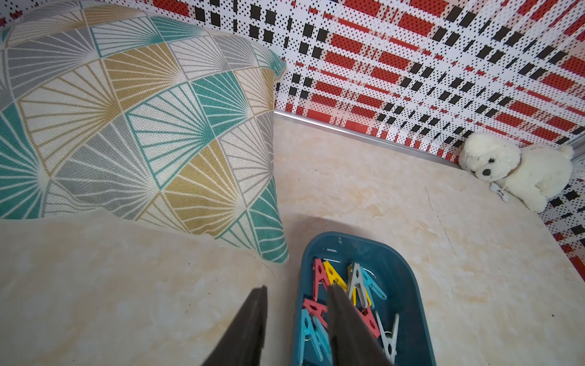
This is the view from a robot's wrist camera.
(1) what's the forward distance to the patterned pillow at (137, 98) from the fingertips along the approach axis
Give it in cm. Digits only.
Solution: 15.0
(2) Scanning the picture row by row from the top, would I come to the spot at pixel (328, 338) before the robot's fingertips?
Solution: no
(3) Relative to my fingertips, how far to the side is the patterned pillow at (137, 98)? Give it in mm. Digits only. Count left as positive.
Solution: 153
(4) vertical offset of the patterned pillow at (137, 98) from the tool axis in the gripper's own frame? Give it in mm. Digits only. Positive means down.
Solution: -65
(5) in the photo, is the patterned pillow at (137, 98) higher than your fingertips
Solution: yes
